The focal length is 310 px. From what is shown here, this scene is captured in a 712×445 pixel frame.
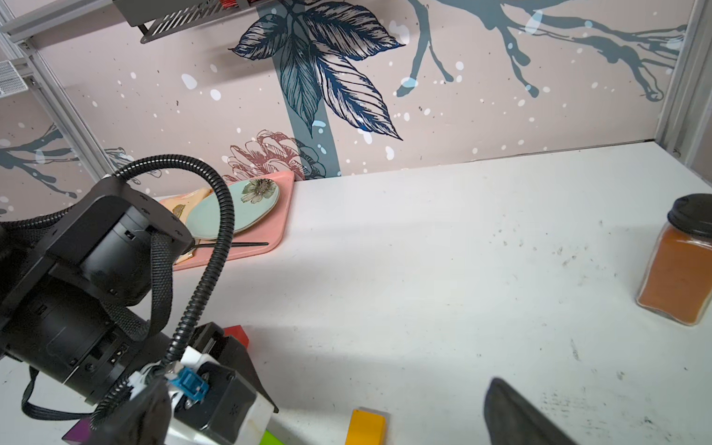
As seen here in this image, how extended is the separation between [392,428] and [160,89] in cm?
74.4

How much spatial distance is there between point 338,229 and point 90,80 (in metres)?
0.671

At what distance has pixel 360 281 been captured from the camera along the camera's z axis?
1.421 ft

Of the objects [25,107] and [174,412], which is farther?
[25,107]

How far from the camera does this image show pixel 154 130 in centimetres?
71.5

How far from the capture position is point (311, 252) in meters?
0.499

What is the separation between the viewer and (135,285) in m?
0.207

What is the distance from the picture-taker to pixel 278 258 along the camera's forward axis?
0.504m

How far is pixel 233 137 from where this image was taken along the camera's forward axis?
701 millimetres

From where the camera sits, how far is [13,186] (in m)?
0.607

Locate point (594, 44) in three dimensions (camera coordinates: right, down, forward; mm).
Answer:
(368, -259, 520)

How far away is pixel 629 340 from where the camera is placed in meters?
0.317

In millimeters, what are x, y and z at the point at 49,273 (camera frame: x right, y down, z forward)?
(-192, 30, 180)

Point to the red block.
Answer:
[236,333]

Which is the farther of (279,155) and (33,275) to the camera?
(279,155)

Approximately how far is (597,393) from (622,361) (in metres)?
0.042

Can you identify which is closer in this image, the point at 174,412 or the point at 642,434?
the point at 174,412

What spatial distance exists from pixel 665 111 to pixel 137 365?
2.563 feet
